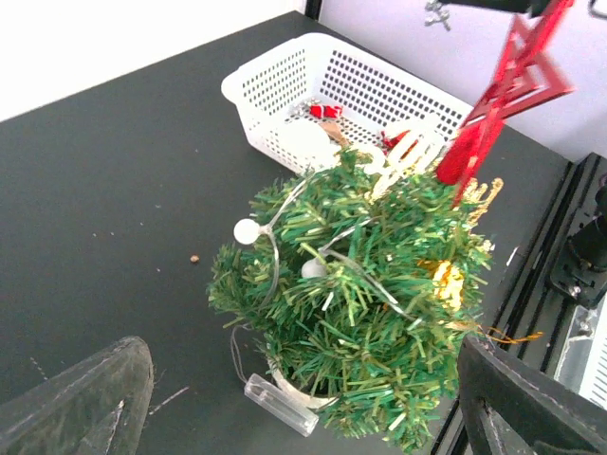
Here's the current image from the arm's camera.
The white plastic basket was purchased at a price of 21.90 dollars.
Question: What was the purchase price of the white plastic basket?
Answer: The white plastic basket was purchased for 21.90 dollars.

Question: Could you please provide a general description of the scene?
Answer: A small artificial green tree with wires, pale round pieces and gold decorations lies on a dark surface. Behind it is a white perforated basket holding some red and pale items. Dark gripper fingers are visible at the lower edges, and a red object hangs at the upper right.

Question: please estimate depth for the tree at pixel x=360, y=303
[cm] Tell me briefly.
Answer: Somewhere near 18 centimetres.

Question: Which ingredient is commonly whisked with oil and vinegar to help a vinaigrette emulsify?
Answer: Mustard.

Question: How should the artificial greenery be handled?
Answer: Gently, without pulling the attached wires.

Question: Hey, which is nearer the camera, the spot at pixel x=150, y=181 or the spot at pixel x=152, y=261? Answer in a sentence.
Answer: The spot at pixel x=152, y=261 is closer to the camera.

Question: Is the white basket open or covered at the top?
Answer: The white basket is open at the top.

